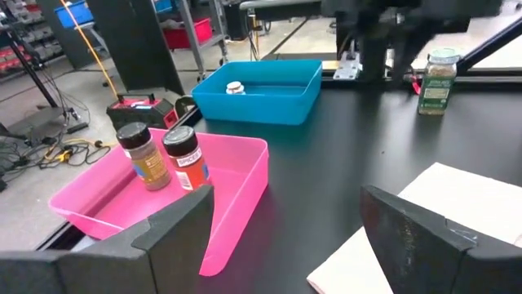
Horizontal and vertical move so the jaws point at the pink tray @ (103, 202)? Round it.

26 cm left and 16 cm down.

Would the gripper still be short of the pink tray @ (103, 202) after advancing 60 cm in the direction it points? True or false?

False.

